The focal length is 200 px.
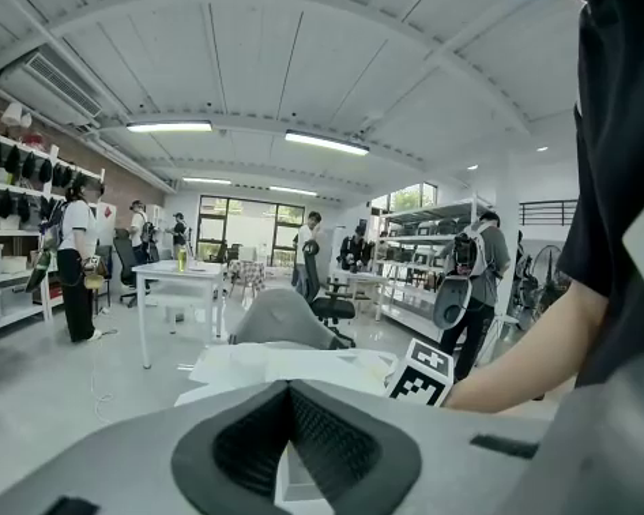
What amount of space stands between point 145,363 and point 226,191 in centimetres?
399.8

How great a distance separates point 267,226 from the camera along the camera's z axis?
4.379m

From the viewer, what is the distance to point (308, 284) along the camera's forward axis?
223.3 cm

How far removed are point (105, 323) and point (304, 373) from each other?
255.6cm

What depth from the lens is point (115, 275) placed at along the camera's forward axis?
2390 mm

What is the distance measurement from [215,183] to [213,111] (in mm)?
2024

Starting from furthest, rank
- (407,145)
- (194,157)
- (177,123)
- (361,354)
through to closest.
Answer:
(194,157), (407,145), (177,123), (361,354)

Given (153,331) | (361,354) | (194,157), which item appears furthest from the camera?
(194,157)

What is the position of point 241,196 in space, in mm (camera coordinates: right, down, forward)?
(-1755, -1398, 4326)

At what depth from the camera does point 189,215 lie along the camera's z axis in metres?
4.120

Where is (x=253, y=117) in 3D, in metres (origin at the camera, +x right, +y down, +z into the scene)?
(-0.915, -2.086, 2.652)

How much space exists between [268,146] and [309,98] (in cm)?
151.8

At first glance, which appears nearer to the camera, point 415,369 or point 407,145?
point 415,369

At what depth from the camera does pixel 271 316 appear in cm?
98.9

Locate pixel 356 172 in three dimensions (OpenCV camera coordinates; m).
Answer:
(0.779, -1.879, 4.499)

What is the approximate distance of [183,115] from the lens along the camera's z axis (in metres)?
2.321

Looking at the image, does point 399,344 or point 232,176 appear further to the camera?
point 232,176

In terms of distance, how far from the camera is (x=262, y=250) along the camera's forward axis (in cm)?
432.4

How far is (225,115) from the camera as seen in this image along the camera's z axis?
2.520 metres

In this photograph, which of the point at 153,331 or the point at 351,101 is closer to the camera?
the point at 153,331

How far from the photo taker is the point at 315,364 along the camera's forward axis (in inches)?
23.27

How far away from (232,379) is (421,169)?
166.43 inches

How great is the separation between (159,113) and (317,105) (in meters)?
2.322
